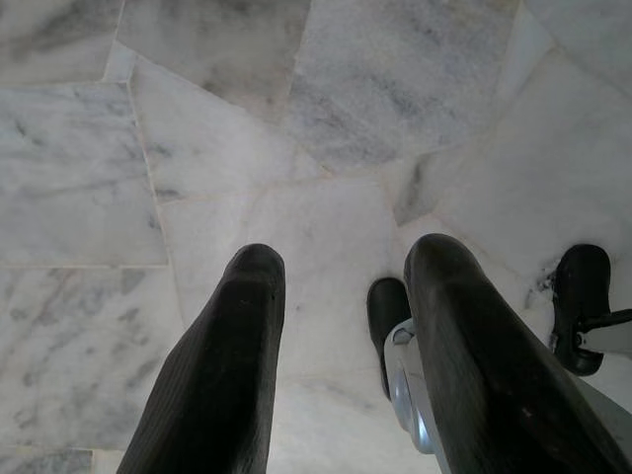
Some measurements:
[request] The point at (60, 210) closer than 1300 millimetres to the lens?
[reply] Yep.
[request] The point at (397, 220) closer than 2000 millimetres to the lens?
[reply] Yep.
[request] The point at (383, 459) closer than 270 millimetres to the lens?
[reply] Nope.
